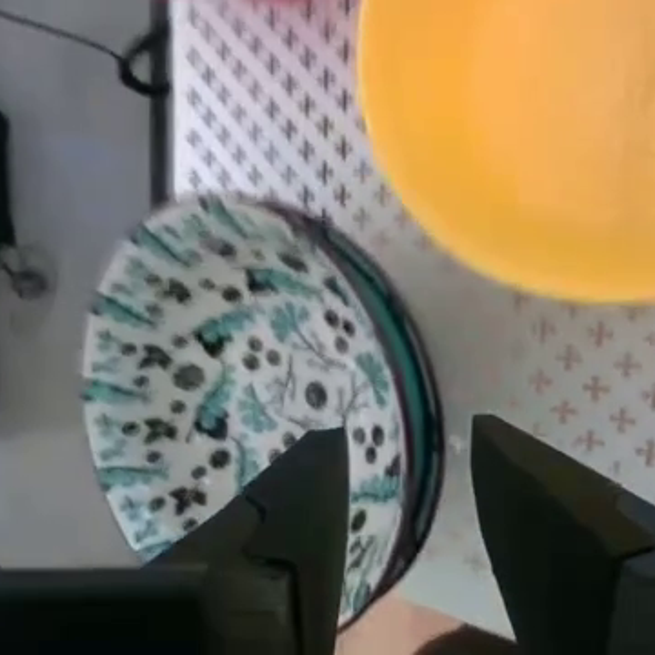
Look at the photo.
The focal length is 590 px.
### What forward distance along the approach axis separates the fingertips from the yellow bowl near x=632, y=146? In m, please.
Something like 0.065 metres.

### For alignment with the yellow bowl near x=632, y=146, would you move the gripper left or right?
I'm going with right.

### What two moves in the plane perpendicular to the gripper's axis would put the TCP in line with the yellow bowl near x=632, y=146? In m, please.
You'd move 0.064 metres to the right and 0.049 metres up.

